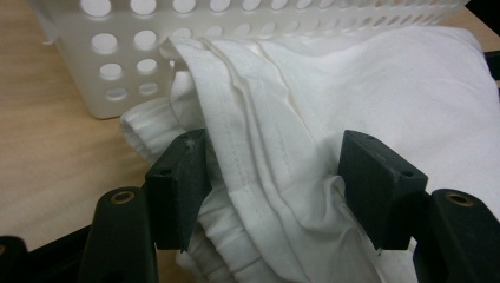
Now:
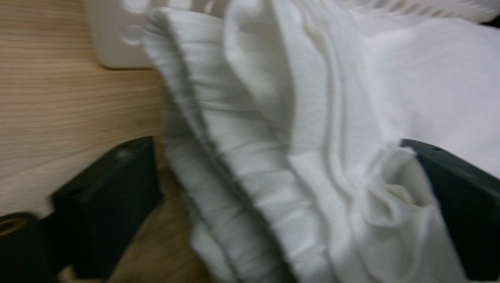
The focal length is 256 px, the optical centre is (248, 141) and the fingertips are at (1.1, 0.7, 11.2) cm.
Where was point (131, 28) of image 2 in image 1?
[112, 91]
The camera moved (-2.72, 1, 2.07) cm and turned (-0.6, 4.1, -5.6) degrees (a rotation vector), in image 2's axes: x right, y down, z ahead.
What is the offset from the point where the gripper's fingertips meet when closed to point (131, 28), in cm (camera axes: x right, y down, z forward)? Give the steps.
In image 1: (112, 91)
Lens distortion: small
With the camera's turn undone = (112, 91) rotated by (0.6, -4.1, 5.6) degrees = (93, 72)
Disparity in y = 72 - 28 = 44 px
Pixels from centre = 72 - 141 = -69 px
Depth = (focal length * move down - pixels from centre * move ahead) / disparity = (256 * 1 - (-69) * 2.07) / 44 = (256 - (-142.83)) / 44 = 398.83 / 44 = 9.1 cm
Right of the camera = (x - centre x) * depth / focal length = (131 - 248) * 9.1 / 256 = -4.2 cm
Down from the camera = (y - centre y) * depth / focal length = (28 - 141) * 9.1 / 256 = -4.0 cm
From the fingertips = (right, down, depth) - fingertips = (-4.2, -4.0, 9.1) - (1.1, 0.7, 11.2) = (-5.3, -4.7, -2.1) cm
Would closing now pinch that exact spot? no
